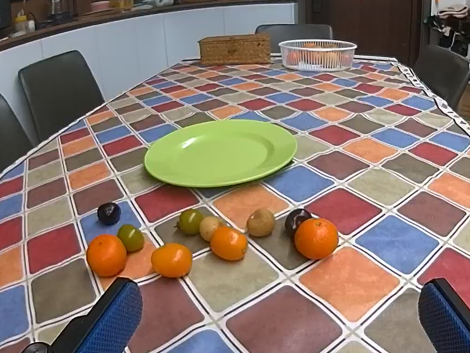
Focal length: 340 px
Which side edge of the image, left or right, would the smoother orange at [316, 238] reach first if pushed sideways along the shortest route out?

right

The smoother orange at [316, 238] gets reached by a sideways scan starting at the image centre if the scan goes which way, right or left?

right

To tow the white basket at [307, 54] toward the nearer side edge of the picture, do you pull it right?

yes

